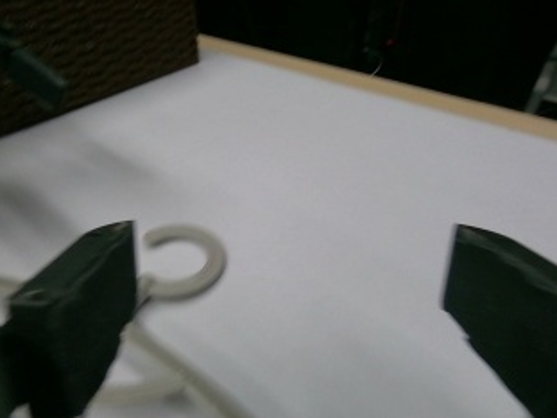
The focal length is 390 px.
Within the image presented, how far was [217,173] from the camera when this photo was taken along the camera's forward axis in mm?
335

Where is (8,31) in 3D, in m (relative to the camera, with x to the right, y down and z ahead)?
(-0.184, -0.121, 0.252)

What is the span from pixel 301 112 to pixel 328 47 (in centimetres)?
117.5

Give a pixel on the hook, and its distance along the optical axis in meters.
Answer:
(215, 261), 0.250 meters

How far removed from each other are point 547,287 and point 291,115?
14.56 inches

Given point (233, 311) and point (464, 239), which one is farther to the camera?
point (233, 311)

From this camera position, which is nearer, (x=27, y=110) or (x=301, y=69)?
(x=27, y=110)

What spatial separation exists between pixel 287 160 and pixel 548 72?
4.849 feet

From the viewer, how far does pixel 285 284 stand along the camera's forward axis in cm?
24.1

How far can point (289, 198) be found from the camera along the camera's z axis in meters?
0.309

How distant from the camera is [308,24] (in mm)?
1461

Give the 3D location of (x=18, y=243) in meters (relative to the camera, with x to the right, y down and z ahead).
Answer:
(-0.186, 0.024, 0.265)

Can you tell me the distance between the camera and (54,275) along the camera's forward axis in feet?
0.220

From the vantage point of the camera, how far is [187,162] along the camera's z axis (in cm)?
34.8

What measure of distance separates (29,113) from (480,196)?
1.427ft

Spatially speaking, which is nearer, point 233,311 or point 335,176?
point 233,311

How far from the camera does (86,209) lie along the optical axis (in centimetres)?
29.5

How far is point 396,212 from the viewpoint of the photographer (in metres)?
0.297
